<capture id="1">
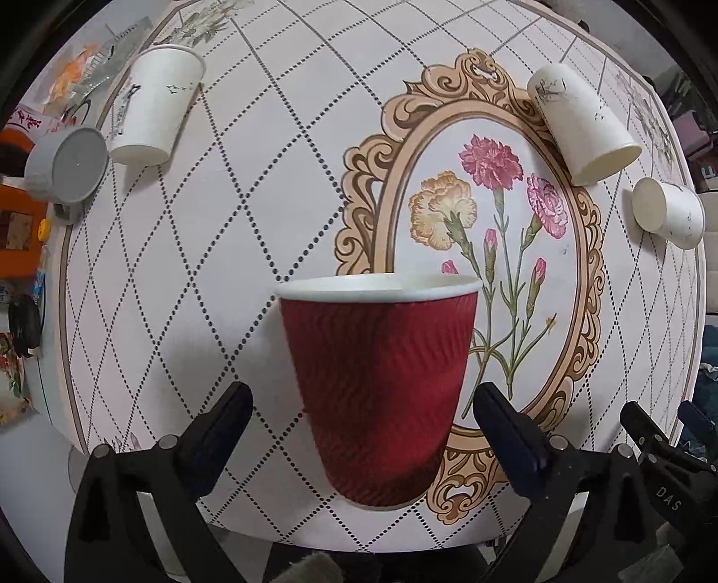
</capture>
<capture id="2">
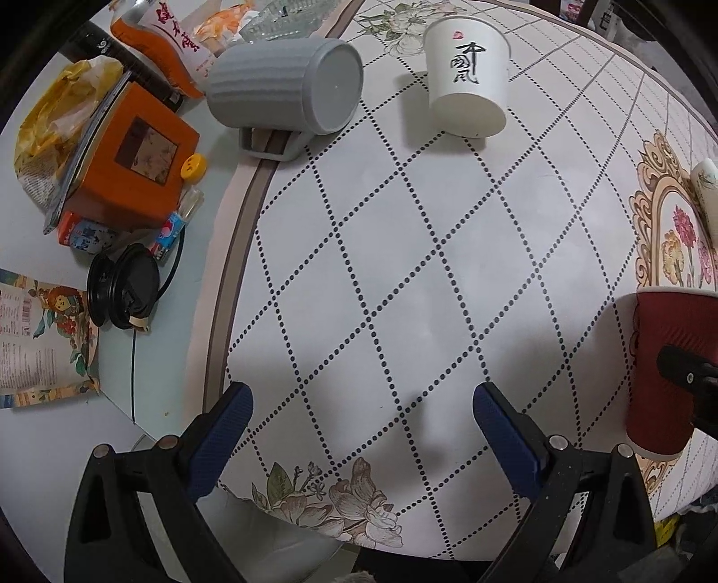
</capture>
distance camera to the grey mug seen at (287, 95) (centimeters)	13.1
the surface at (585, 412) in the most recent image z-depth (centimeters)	13.2
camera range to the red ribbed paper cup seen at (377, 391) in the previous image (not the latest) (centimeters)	8.2
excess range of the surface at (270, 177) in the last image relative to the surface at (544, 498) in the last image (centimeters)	15.2
